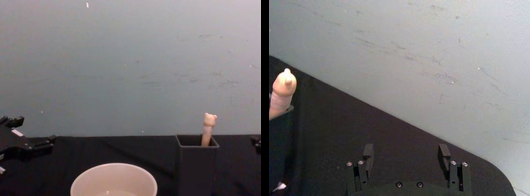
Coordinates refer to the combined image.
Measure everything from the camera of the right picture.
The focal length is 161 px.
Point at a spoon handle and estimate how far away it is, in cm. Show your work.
Pixel: (283, 92)
Edge pixels: (280, 115), (287, 68)
Size in the image = sqrt((287 - 280)**2 + (115 - 68)**2) = 48 px
Actual size ~ 4.6 cm
Distance = focal length * actual size / size in the image = 161 * 4.6 / 48 = 15.4 cm
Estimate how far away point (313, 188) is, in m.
0.240
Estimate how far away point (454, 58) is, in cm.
36.5
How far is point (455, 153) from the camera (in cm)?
40.2
